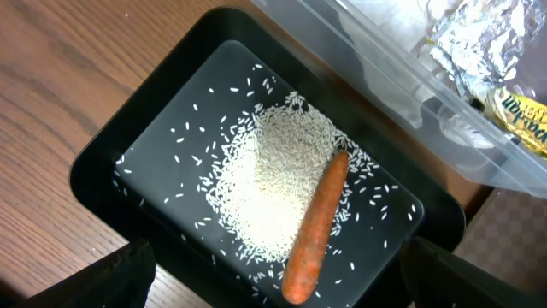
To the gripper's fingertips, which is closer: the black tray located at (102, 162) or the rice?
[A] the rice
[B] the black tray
A
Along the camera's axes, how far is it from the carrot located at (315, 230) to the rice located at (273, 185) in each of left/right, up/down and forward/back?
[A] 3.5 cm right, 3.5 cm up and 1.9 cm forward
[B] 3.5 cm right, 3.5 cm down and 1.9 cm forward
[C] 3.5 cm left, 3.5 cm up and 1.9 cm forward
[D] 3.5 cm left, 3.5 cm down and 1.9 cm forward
C
